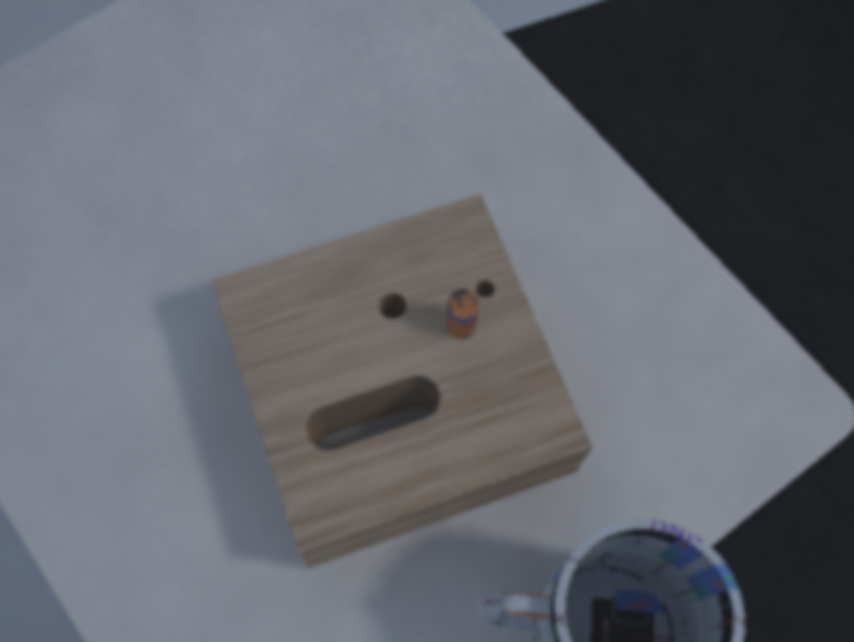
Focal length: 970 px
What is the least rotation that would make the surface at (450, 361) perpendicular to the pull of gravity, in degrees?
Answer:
0
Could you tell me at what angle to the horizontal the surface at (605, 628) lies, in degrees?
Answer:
0
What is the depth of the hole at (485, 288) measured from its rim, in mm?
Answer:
21
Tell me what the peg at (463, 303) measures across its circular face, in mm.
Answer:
16
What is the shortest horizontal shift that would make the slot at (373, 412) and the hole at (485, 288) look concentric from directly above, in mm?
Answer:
93
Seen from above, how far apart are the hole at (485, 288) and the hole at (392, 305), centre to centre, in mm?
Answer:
52
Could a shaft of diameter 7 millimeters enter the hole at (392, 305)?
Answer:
yes
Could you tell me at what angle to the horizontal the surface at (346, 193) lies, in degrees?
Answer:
0
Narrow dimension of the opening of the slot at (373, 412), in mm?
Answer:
25
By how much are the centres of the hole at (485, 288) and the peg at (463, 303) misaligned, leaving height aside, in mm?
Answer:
26
